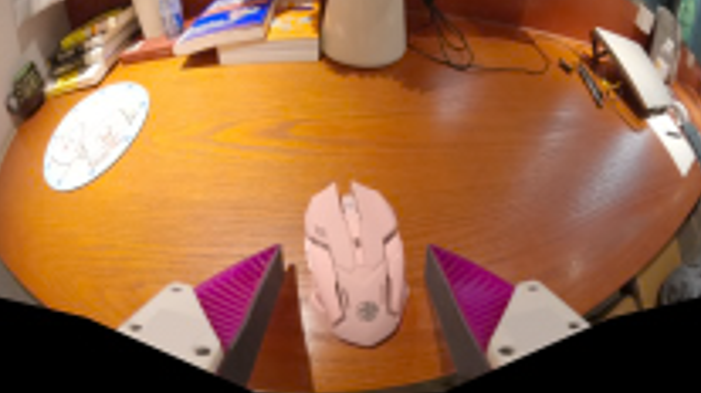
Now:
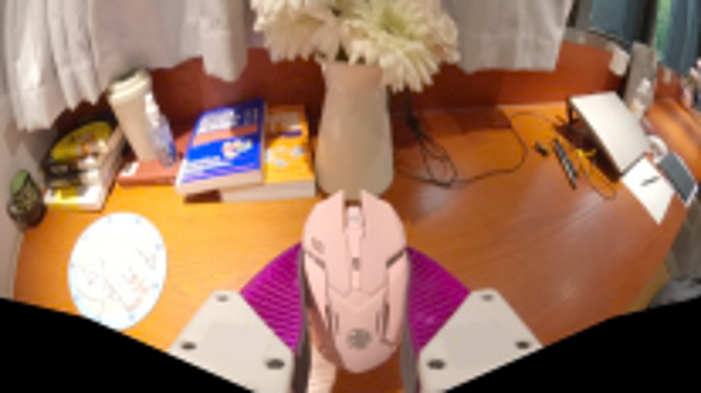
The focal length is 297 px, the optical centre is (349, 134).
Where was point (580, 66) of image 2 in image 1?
[606, 8]
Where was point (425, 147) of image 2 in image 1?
[442, 34]
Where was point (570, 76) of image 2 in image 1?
[595, 15]
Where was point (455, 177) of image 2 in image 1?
[472, 62]
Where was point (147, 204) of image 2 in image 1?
[143, 73]
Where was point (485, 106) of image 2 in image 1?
[509, 24]
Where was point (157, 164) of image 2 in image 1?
[162, 38]
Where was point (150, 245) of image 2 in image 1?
[135, 104]
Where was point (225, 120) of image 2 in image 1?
out of view
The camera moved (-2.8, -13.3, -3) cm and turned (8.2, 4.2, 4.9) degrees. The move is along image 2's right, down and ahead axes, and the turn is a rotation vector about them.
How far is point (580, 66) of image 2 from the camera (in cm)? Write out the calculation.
Same point in image 1: (606, 8)
Lens distortion: too large to triangulate
Estimated depth ≈ 68.4 cm
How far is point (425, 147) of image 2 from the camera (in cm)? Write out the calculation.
Same point in image 1: (442, 34)
Lens distortion: too large to triangulate
Estimated depth ≈ 55.2 cm
